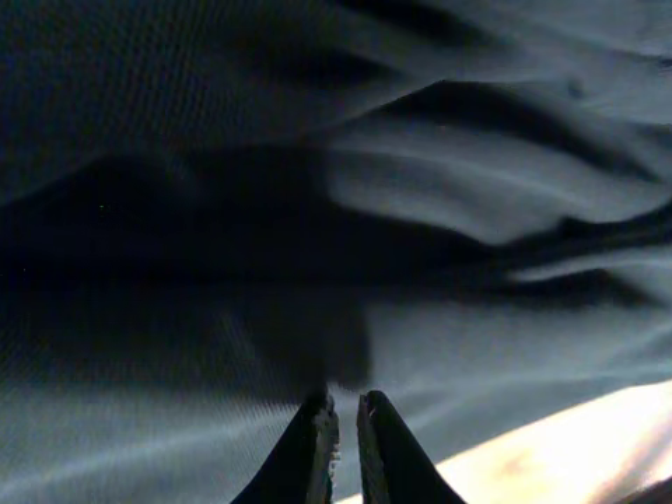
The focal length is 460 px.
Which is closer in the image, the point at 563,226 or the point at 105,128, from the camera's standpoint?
the point at 105,128

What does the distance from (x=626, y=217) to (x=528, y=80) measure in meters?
0.069

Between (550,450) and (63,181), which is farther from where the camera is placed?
(550,450)

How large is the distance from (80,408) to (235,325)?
0.108 feet

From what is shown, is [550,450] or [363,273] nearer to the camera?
[363,273]

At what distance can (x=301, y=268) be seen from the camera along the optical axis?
0.106 metres

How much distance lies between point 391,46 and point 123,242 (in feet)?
0.211

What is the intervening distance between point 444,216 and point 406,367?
0.137ft

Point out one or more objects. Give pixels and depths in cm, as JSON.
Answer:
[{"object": "black shirt", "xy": [177, 168], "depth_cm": 8.6}]

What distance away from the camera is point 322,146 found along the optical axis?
0.095 metres

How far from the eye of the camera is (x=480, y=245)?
129 millimetres

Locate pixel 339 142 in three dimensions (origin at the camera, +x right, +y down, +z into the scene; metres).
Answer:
(0.001, -0.023, 0.096)

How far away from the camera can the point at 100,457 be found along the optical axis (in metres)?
0.097

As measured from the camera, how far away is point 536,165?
4.72 inches

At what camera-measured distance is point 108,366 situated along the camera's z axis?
0.293ft

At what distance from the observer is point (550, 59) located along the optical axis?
10.4cm

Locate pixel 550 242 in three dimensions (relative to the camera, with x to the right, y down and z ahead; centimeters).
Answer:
(6.8, -0.3, 14.1)

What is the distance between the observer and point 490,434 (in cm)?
19.3
